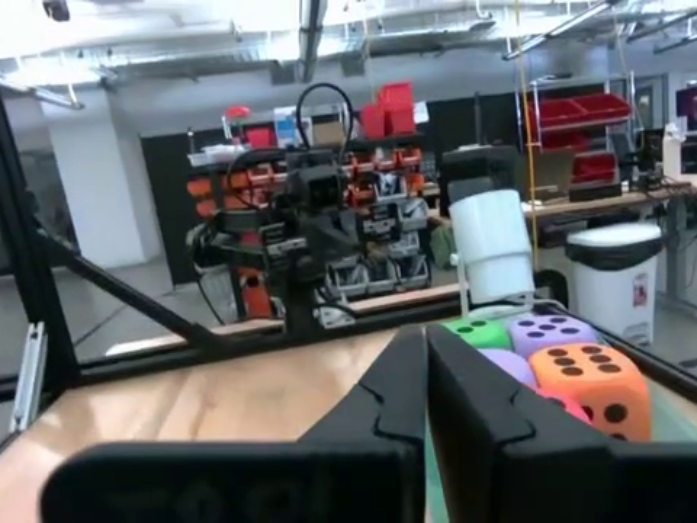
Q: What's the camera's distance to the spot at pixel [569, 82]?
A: It's roughly 4.61 metres from the lens.
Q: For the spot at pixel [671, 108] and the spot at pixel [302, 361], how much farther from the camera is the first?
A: The spot at pixel [671, 108] sits 4.00 metres further back.
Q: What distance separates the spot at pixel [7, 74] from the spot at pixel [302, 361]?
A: It's about 5.44 metres.
